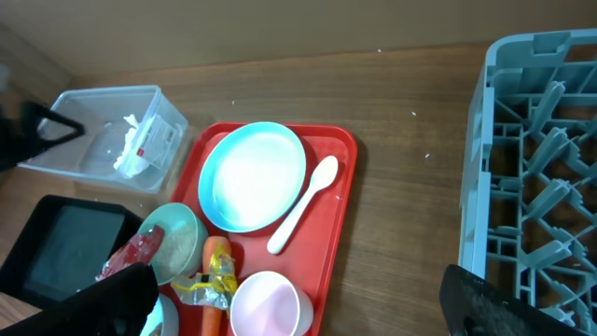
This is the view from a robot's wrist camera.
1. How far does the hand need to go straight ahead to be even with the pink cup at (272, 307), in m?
0.17 metres
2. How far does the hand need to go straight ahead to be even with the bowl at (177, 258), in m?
0.28 metres
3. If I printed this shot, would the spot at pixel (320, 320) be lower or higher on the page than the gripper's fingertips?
lower
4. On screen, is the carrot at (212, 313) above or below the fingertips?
below
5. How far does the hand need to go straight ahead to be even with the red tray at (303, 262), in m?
0.24 metres
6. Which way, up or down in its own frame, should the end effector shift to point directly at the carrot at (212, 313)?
down
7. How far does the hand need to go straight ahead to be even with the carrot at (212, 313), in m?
0.20 metres
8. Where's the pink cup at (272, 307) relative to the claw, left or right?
left
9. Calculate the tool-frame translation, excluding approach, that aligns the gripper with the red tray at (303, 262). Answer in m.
right: 0.01 metres / down: 0.21 metres
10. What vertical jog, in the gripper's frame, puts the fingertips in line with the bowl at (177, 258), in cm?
down: 24 centimetres
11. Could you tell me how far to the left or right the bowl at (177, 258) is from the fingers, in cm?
left: 18 centimetres
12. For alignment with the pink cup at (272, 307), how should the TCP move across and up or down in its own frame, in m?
left: 0.03 metres / down: 0.21 metres
